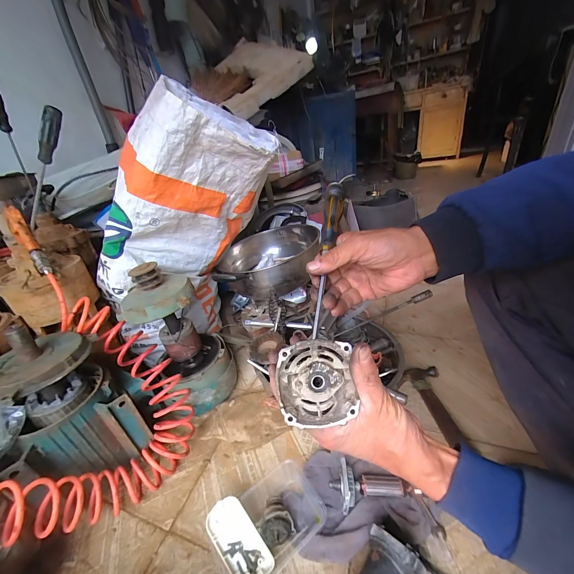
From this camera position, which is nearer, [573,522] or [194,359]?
[573,522]

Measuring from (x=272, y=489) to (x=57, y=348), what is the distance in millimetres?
459

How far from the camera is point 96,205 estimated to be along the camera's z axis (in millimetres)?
1028

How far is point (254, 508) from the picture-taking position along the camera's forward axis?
18.83 inches

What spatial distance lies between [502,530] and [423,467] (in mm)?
62

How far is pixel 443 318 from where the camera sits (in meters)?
0.839

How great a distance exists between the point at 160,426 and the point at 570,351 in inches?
25.44

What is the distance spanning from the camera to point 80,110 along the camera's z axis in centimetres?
125.1

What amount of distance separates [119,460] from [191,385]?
0.601 feet

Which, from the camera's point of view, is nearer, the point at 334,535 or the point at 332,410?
the point at 332,410

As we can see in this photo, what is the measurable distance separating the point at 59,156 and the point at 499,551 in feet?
6.246

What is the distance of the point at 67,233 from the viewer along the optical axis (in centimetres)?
86.2

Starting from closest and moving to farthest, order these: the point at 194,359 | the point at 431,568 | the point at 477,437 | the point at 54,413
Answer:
1. the point at 431,568
2. the point at 54,413
3. the point at 477,437
4. the point at 194,359

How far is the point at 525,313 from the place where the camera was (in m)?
0.323

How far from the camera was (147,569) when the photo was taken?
1.434 feet

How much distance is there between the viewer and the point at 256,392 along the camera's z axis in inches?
27.01

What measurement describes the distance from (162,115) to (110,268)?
0.328 metres

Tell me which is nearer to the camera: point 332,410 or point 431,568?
point 332,410

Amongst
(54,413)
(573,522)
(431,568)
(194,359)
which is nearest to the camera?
(573,522)

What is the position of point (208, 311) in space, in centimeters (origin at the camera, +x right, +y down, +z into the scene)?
(-23.4, 7.4, 82.6)

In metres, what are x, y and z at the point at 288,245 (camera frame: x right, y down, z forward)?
(0.007, -0.144, 0.958)

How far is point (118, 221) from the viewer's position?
1.731ft

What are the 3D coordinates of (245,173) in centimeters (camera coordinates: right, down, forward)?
(-8.3, -22.7, 55.6)
